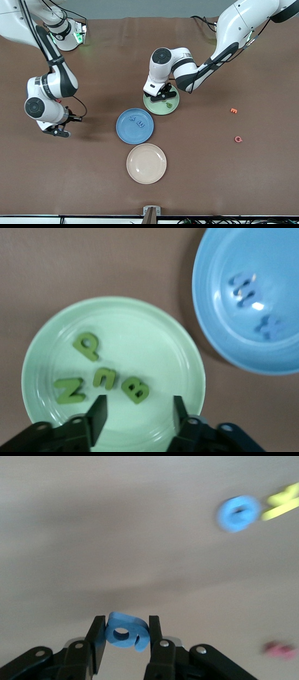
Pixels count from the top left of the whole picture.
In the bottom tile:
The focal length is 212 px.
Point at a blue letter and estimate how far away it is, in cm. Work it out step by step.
Pixel: (128, 633)
Endpoints: (124, 647), (132, 616)
Span in the image = √((132 − 124)² + (647 − 616)²) = 32 px
True span ≈ 2.3 cm
Depth = focal length × true span / span in the image = 212 × 2.3 / 32 = 15.2 cm
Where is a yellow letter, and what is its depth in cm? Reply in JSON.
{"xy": [283, 501], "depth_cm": 19.5}
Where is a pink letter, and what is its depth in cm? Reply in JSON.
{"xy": [279, 650], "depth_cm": 25.3}
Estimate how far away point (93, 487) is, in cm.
19.3
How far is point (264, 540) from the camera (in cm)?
21.4
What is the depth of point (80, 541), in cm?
20.8
